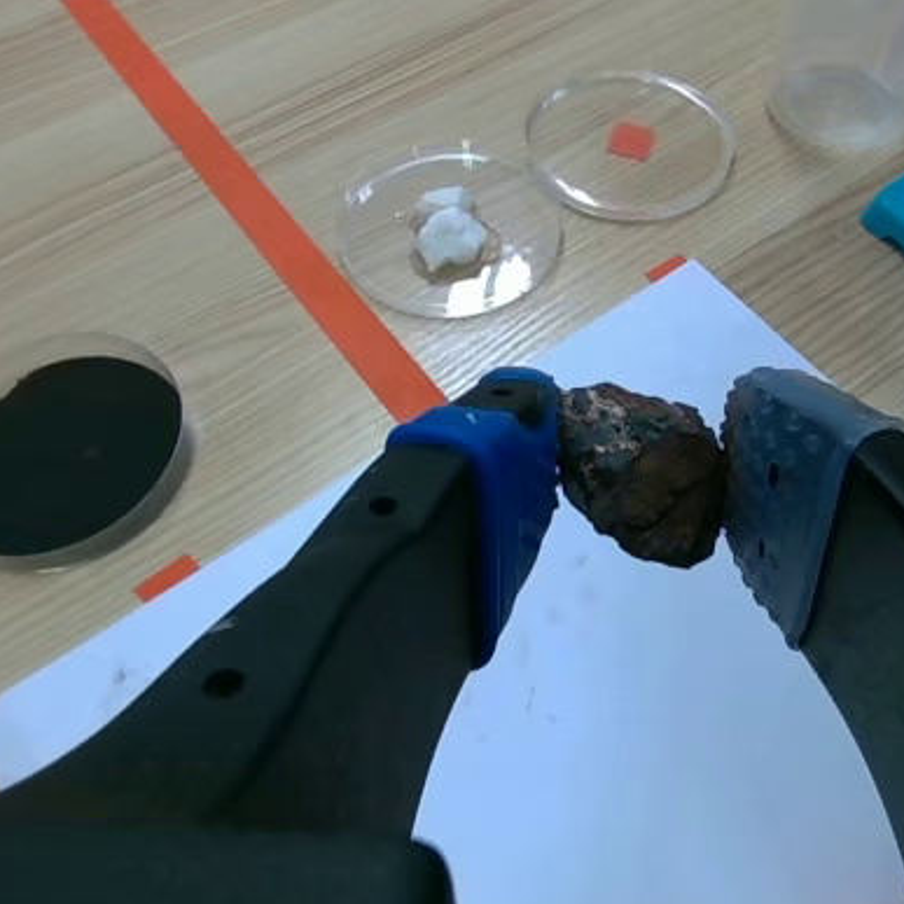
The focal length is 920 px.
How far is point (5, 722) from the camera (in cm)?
27.0
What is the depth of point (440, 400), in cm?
33.4
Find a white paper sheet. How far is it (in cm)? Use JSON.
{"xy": [650, 783], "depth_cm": 26.5}
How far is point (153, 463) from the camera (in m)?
0.312
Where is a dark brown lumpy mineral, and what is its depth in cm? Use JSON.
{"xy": [648, 468], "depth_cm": 13.6}
